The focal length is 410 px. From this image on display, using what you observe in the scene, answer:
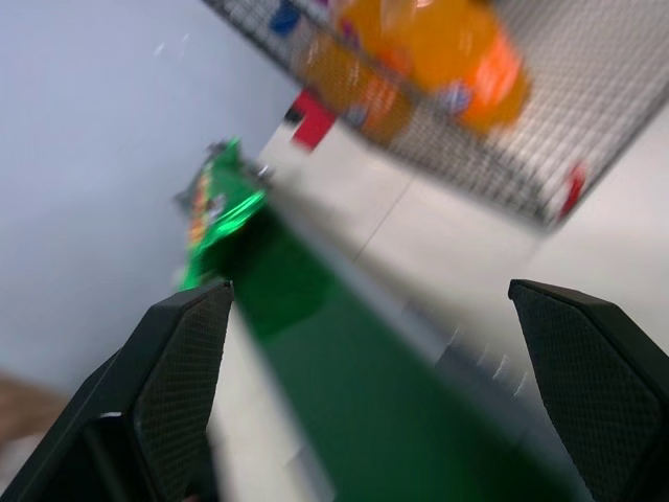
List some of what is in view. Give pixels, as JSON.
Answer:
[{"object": "bag", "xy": [215, 204]}]

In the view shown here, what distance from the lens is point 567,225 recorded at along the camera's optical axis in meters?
0.239

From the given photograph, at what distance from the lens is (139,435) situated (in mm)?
58

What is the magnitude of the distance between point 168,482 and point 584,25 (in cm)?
38.6

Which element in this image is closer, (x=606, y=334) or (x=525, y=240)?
(x=606, y=334)

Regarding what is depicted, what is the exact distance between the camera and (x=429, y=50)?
0.865ft

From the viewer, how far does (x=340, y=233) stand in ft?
1.332

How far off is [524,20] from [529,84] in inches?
3.98

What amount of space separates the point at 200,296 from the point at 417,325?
0.129 m

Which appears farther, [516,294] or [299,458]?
[299,458]

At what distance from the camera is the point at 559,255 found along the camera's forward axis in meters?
0.233

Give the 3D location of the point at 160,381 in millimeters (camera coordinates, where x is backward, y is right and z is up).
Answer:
(-63, -27, -19)

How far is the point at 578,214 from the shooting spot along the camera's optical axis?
0.777 ft

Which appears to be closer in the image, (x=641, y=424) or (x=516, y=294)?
(x=641, y=424)

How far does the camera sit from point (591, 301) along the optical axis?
7.8 cm

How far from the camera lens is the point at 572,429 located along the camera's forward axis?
0.255 ft

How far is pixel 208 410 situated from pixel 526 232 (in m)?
0.230

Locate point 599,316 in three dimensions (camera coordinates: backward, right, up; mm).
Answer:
(-73, 47, -11)
